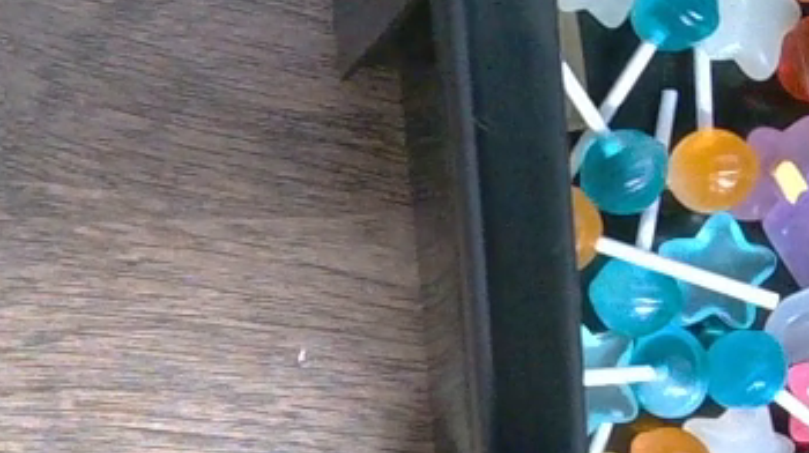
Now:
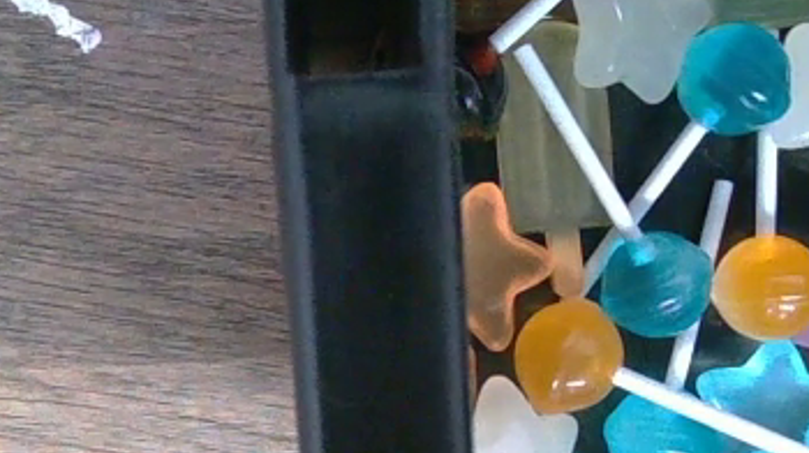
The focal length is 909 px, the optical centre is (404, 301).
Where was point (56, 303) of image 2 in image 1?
[201, 164]
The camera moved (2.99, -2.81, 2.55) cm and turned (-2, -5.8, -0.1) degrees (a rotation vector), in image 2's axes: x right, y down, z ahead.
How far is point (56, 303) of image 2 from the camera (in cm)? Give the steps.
In image 1: (201, 164)
Lens distortion: small
With the camera's turn undone = (201, 164) rotated by (2, 5.8, 0.1) degrees = (295, 134)
Shift in x = 295 - 56 = 239 px
Pixels from centre = 295 - 404 = -109 px
Depth = (focal length * move right - pixels from centre * move ahead) / shift = (909 * 2.99 - (-109) * 2.55) / 239 = (2717.91 - (-277.95)) / 239 = 2995.86 / 239 = 12.5 cm
